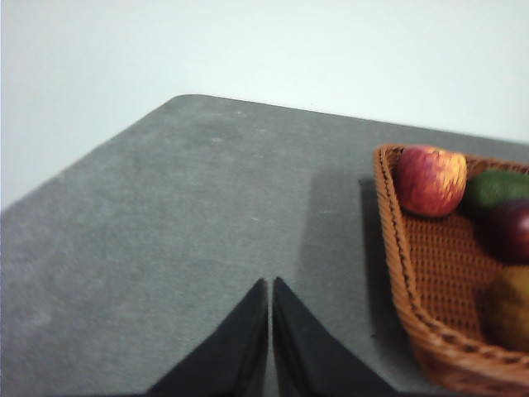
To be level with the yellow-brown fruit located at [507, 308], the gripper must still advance 10.1 centimeters.
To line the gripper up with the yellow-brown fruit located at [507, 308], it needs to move 15.4 centimeters to the right.
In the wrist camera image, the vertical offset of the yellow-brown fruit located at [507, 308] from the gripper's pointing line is 8.3 centimeters down.
